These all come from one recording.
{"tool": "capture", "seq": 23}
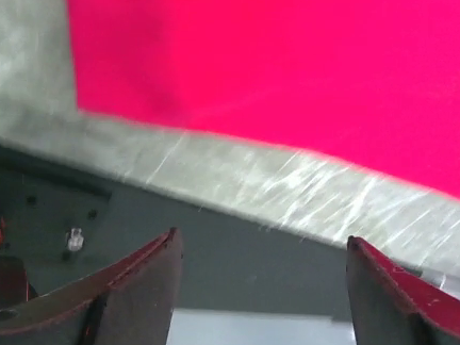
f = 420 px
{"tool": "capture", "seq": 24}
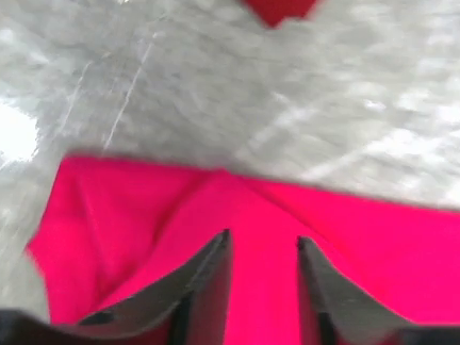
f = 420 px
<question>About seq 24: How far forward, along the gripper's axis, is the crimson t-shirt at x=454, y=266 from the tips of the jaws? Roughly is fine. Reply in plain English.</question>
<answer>Roughly 11 centimetres.</answer>
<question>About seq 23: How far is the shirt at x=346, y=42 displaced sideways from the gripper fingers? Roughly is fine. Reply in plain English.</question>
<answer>About 5 centimetres to the right, I think.</answer>
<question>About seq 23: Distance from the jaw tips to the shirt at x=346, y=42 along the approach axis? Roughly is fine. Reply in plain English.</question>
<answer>20 centimetres.</answer>
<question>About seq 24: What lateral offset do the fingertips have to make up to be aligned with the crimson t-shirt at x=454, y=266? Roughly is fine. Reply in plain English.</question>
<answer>Probably 16 centimetres to the right.</answer>
